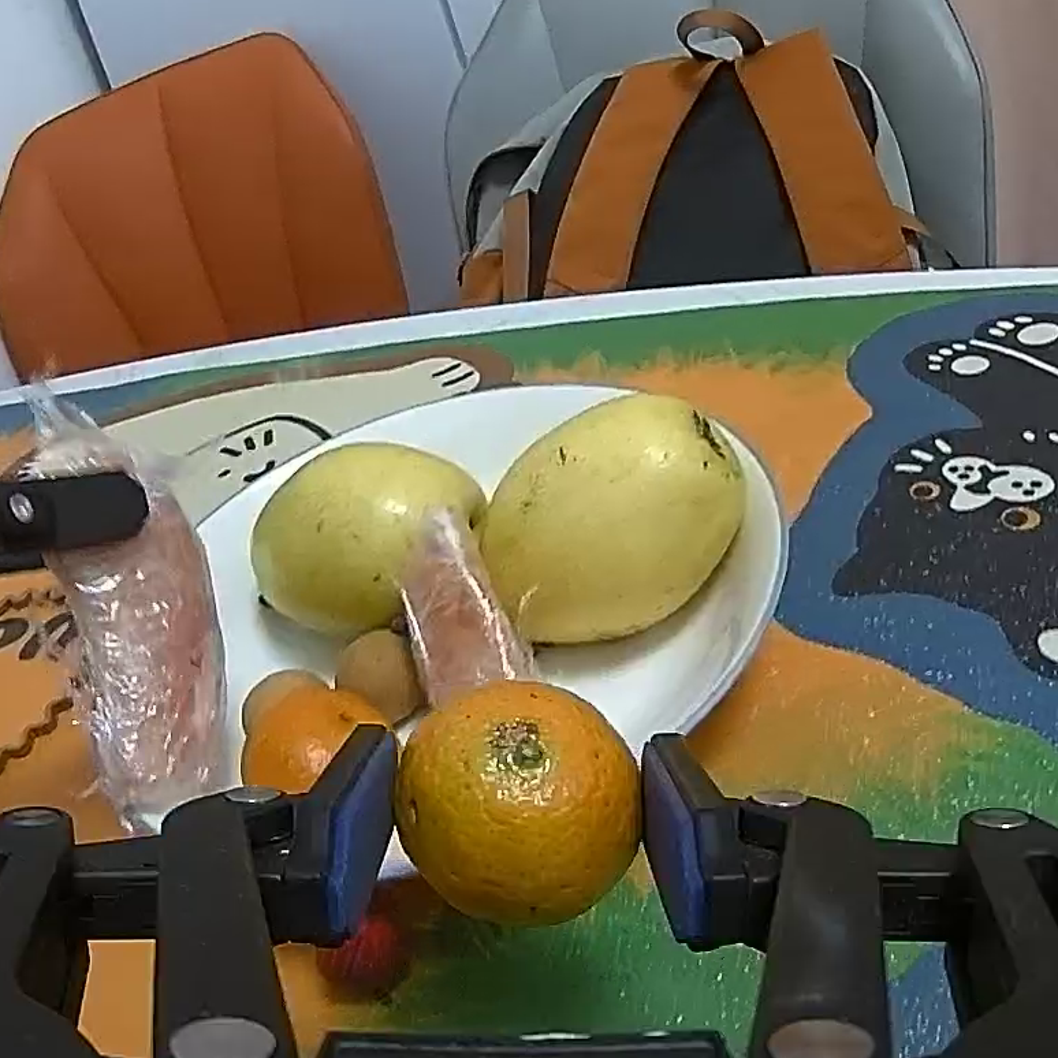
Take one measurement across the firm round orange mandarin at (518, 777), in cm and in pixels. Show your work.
Actual span ≈ 3.3 cm
Opposite edges: (518, 682), (518, 923)
Span in pixels = 923 - 682 = 241 px
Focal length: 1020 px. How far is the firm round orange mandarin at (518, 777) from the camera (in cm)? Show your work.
Depth = focal length × actual span / span in pixels = 1020 × 3.3 / 241 = 14.0 cm
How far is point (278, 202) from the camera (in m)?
1.078
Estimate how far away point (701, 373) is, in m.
0.423
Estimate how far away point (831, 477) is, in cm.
33.9
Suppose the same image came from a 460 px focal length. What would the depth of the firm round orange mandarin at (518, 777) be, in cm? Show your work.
Depth = focal length × actual span / span in pixels = 460 × 3.3 / 241 = 6.3 cm
